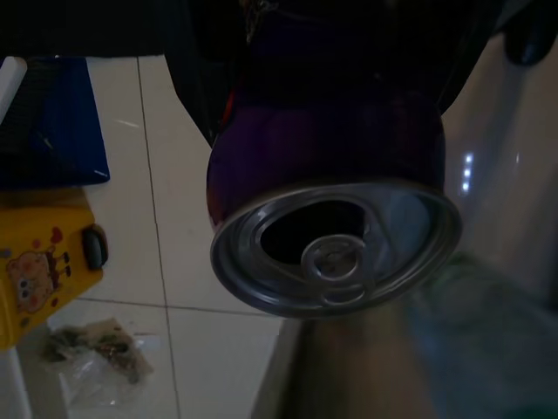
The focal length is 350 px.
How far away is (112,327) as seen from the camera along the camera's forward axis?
76.0cm

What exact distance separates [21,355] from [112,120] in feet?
1.777

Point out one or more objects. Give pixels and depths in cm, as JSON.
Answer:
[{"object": "purple drink can", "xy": [331, 201], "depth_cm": 6.1}]

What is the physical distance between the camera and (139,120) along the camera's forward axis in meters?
0.615

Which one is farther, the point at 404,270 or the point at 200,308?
the point at 200,308

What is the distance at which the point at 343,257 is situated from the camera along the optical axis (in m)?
0.068

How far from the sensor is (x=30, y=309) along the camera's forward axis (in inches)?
21.15

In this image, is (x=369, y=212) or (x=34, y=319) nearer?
(x=369, y=212)

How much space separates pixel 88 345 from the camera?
2.410ft

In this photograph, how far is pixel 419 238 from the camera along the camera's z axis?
7.1cm

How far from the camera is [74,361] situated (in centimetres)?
72.6

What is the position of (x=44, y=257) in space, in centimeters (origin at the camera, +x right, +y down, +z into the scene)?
(-38.8, 7.1, 56.3)

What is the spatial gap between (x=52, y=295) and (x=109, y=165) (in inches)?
9.81

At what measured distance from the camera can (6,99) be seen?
55.4cm

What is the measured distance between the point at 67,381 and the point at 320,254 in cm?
89.1

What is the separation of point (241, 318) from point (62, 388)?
1.682ft

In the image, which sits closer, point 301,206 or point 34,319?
point 301,206

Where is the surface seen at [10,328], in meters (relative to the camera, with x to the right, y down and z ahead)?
(-0.396, 0.167, 0.501)
